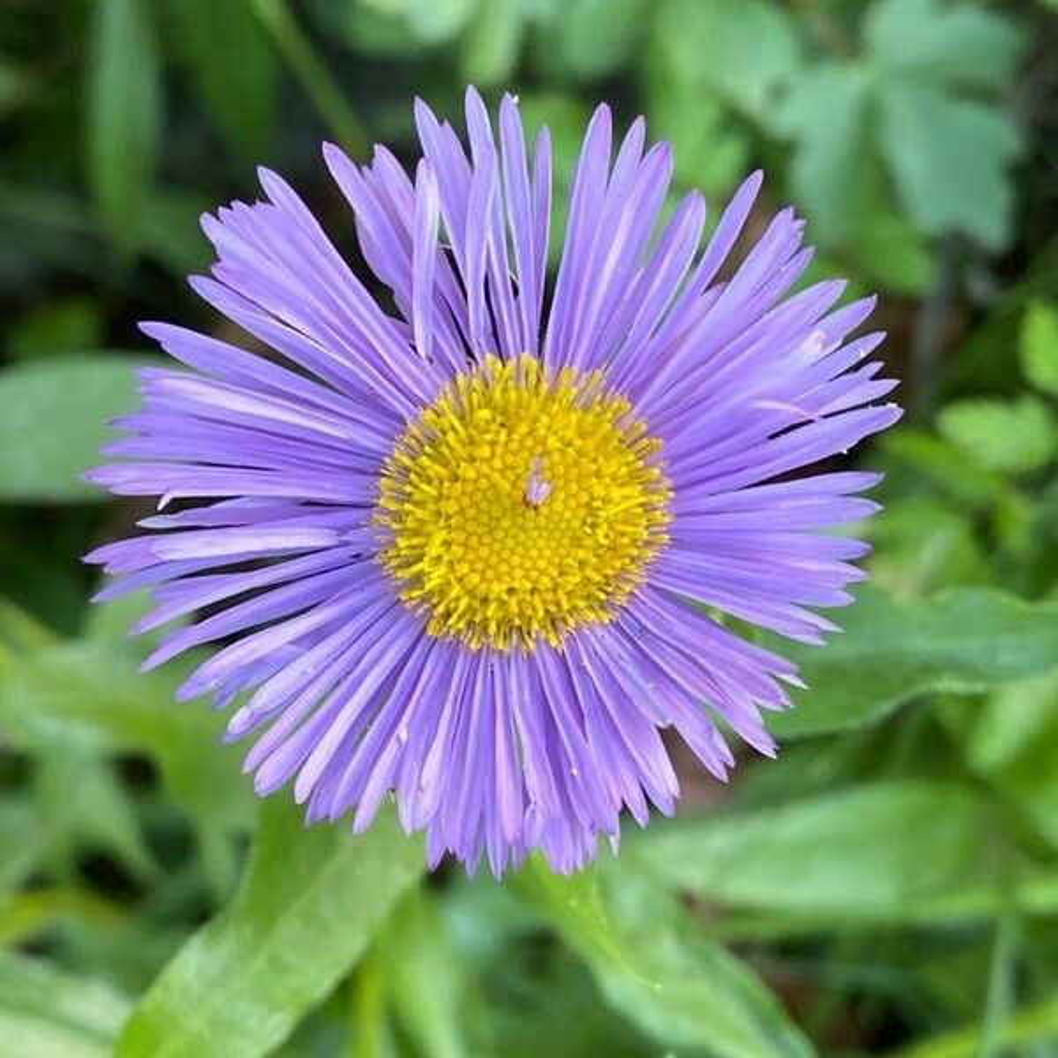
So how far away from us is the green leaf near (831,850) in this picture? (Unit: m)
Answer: About 0.16 metres.
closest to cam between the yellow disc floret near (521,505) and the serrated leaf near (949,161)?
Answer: The yellow disc floret.
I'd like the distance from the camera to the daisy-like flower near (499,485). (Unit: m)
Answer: About 0.13 metres.
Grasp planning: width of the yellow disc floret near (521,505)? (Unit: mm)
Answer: About 16 millimetres.
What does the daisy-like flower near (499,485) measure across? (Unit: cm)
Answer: About 4 centimetres.
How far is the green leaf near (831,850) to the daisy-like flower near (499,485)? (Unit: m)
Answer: About 0.04 metres.
